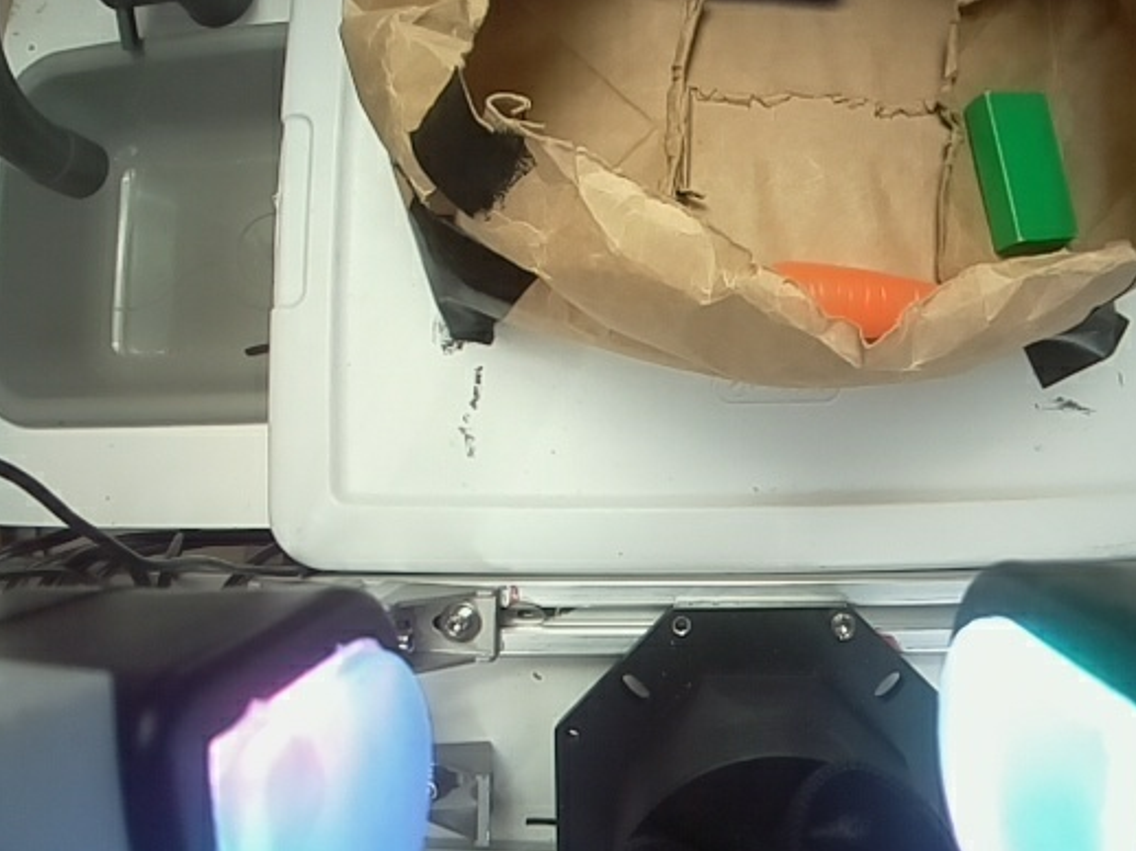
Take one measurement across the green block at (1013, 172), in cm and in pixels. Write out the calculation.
Actual span ≈ 3.1 cm
Edge pixels: (978, 181), (1059, 162)
Span in pixels = √((1059 − 978)² + (181 − 162)²) = 83 px
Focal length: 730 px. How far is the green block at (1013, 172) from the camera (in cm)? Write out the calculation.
Depth = focal length × actual span ÷ span in pixels = 730 × 3.1 ÷ 83 = 27.3 cm
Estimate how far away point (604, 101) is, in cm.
29.3
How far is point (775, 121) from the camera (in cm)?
28.8
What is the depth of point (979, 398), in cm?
27.9
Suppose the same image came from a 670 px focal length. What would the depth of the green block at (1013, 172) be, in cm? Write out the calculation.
Depth = focal length × actual span ÷ span in pixels = 670 × 3.1 ÷ 83 = 25.0 cm
